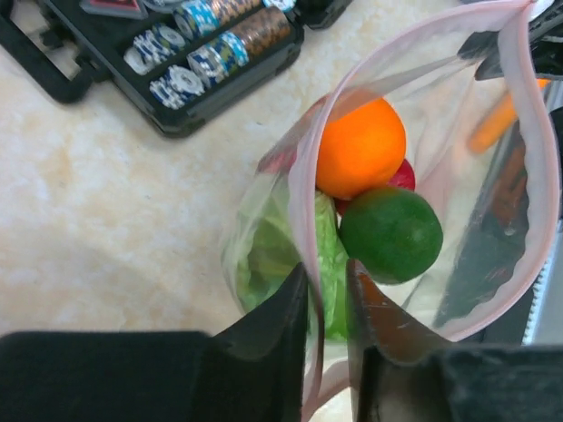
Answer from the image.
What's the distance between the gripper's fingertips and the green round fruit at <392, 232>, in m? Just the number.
0.064
